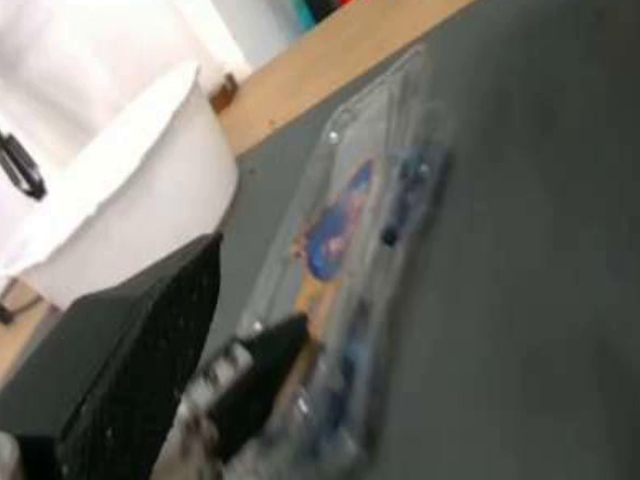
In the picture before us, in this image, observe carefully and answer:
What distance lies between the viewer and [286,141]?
54.5 centimetres

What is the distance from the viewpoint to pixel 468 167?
12.57 inches

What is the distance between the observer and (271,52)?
0.878 meters

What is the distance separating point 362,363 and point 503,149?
134 millimetres

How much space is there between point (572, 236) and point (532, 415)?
2.88 inches

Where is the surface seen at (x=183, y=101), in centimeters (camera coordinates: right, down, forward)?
(-11.7, -9.1, 48.3)

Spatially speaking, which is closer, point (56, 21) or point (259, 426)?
point (259, 426)

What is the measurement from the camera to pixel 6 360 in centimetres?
70.5

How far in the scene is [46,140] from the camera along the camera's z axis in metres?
0.964

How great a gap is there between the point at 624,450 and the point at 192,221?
39.3 centimetres

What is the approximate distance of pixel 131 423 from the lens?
88 millimetres

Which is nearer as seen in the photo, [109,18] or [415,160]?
[415,160]

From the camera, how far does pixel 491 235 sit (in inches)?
10.74

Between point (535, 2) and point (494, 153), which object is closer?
point (494, 153)

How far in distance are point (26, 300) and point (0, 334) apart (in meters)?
0.046

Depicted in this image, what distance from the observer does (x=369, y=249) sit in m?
0.288

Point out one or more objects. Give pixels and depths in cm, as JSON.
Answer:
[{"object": "container", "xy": [361, 259], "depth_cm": 28.2}]

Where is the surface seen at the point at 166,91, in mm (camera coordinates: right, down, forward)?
(-161, -119, 592)
